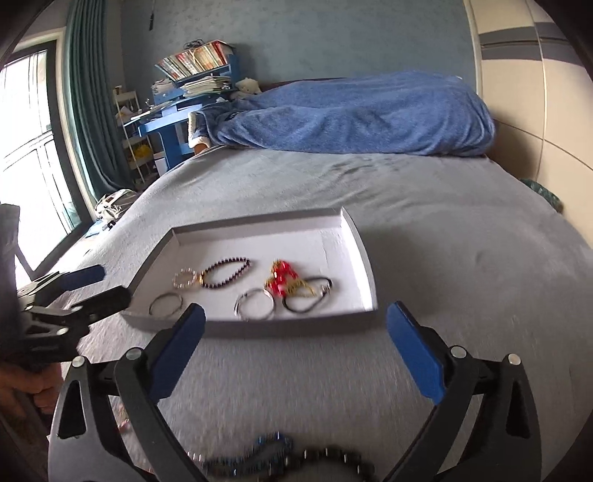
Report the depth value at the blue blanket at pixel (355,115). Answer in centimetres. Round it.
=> 79 centimetres from the camera.
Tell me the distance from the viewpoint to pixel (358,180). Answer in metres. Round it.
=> 0.53 metres.
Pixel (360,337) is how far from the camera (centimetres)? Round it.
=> Estimated at 20 centimetres.
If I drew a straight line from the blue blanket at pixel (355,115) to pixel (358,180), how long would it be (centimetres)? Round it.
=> Around 46 centimetres, point to point.
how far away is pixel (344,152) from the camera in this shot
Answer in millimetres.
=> I'd say 841 millimetres.
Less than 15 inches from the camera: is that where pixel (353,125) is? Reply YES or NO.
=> NO
